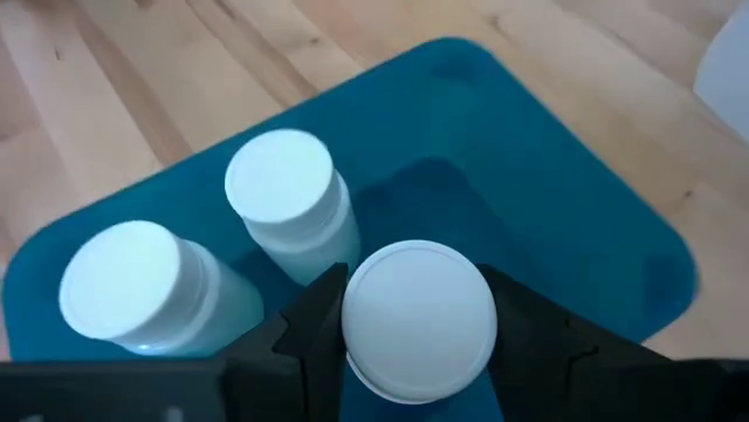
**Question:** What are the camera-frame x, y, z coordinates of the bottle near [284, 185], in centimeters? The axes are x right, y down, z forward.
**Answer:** (-2.9, -0.9, 12.0)

